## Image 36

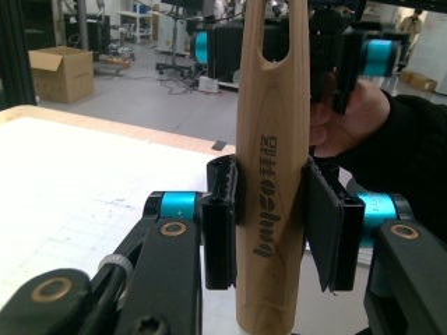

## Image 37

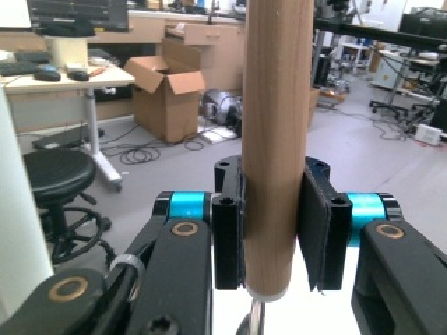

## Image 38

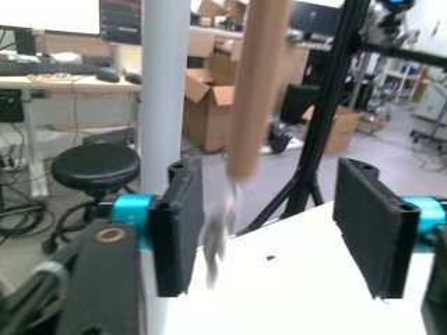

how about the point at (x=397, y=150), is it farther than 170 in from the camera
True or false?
False.
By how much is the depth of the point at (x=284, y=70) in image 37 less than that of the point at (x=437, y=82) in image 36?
150.2 in.
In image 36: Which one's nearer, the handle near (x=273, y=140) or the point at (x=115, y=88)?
The handle near (x=273, y=140).
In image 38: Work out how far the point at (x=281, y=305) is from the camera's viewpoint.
~17.6 in.
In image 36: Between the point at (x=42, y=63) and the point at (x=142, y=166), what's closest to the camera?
The point at (x=142, y=166).
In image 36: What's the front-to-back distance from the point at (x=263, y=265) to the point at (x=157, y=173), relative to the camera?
~14.9 in.
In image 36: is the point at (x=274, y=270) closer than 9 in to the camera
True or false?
True.
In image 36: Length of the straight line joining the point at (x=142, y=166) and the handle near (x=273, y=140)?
~16.8 in.
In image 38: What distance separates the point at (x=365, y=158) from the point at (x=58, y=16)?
~99.2 in.
